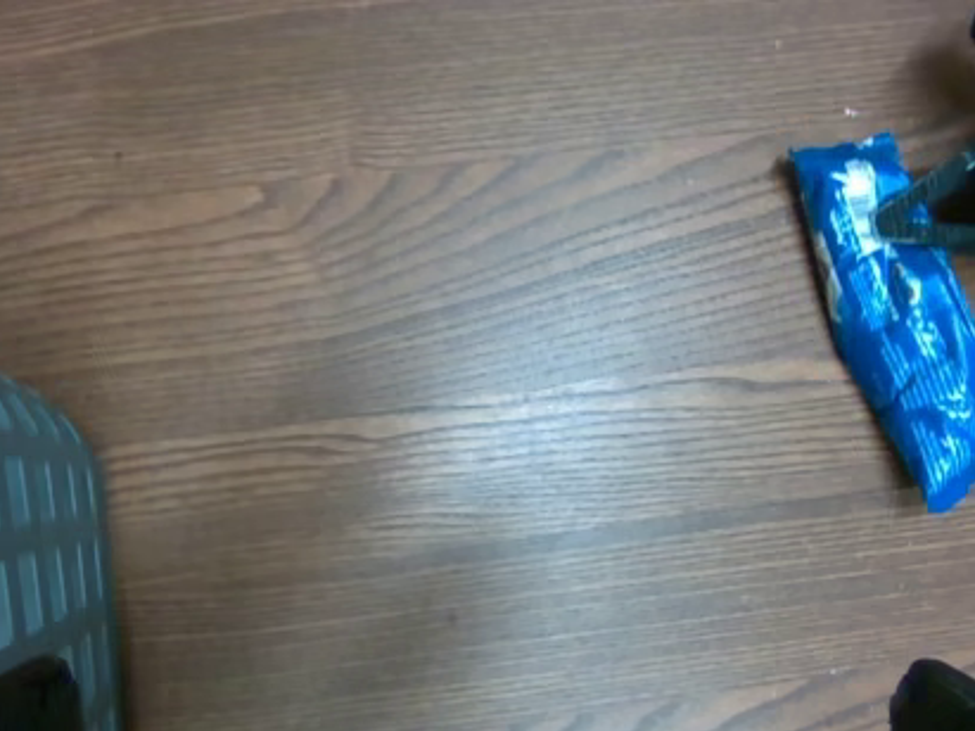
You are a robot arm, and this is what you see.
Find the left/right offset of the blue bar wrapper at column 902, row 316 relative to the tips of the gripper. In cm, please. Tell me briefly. Roughly 21.1 cm to the right for the blue bar wrapper at column 902, row 316.
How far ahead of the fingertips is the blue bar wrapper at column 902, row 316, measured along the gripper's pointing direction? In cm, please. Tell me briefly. That'd be 29.5 cm.
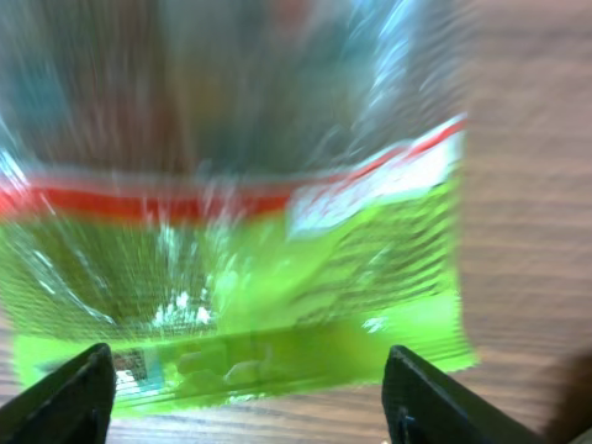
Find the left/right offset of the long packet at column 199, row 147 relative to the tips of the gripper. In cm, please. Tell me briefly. Roughly 1.4 cm to the left for the long packet at column 199, row 147.
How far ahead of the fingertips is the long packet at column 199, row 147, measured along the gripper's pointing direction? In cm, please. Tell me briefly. That'd be 3.9 cm.
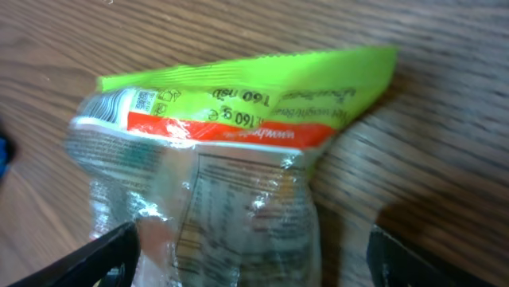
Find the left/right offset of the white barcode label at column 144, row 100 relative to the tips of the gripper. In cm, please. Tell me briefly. Roughly 4.6 cm to the left for the white barcode label at column 144, row 100.
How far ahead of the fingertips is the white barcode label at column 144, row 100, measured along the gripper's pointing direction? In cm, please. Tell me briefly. That'd be 3.4 cm.
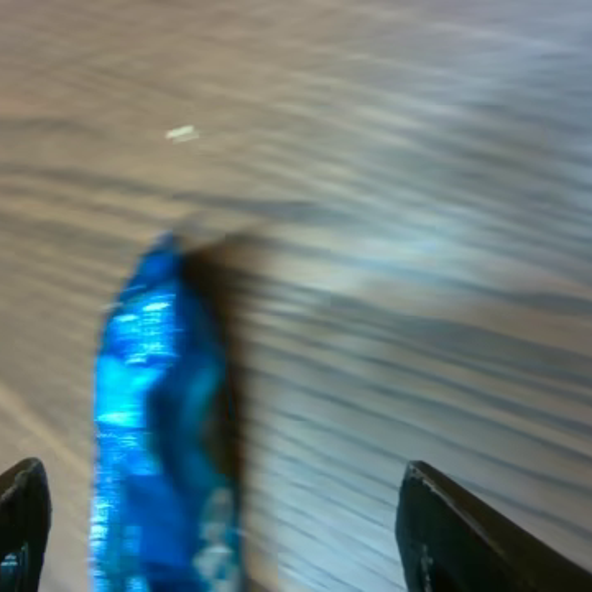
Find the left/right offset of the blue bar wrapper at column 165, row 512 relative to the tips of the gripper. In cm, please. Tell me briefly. Roughly 1.7 cm to the left for the blue bar wrapper at column 165, row 512.
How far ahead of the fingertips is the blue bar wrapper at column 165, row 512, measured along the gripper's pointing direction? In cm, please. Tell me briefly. That'd be 4.7 cm.
